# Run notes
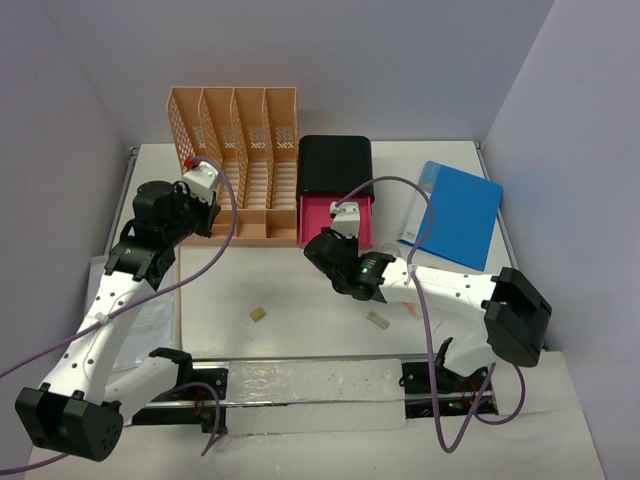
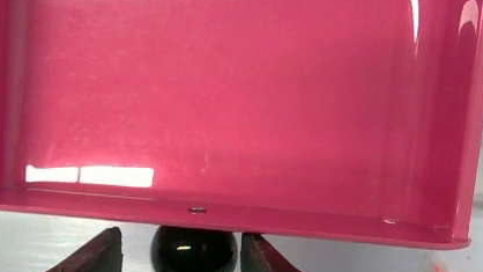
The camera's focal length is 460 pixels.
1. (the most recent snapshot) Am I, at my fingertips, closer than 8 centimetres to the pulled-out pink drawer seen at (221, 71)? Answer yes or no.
Yes
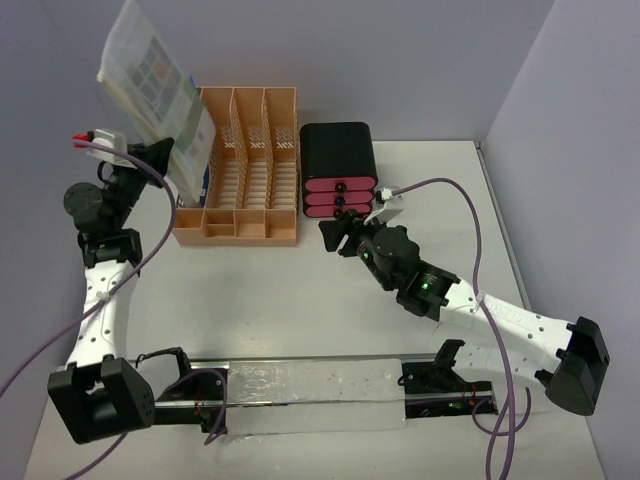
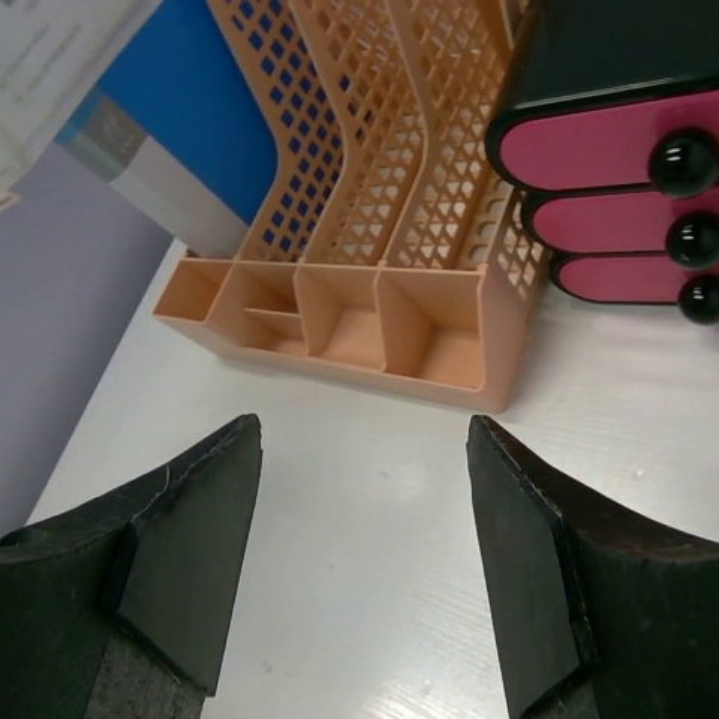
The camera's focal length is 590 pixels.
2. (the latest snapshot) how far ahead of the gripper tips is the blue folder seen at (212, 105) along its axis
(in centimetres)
About 39.5 centimetres, forward only.
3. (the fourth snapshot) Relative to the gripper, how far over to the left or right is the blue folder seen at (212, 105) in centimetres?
About 14.1 centimetres to the left.
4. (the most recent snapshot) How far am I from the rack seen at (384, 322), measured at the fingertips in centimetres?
Roughly 27.9 centimetres.
